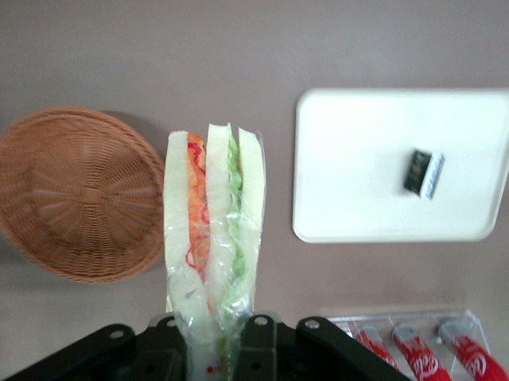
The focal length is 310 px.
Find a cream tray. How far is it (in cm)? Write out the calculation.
Location: (358, 159)
Edges: (400, 90), (400, 241)
Apparent size = 241 - 90 = 151 px
Real size ≈ 27.5 cm
Depth = focal length * real size / apparent size = 310 * 27.5 / 151 = 56.5 cm
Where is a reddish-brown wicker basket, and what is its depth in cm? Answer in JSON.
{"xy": [75, 194], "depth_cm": 52.5}
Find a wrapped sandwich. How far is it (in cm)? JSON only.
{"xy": [213, 238], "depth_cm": 14.5}
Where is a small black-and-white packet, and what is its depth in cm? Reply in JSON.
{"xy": [422, 172], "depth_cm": 50.1}
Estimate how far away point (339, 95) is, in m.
0.50
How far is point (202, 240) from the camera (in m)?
0.14
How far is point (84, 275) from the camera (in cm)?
53.2
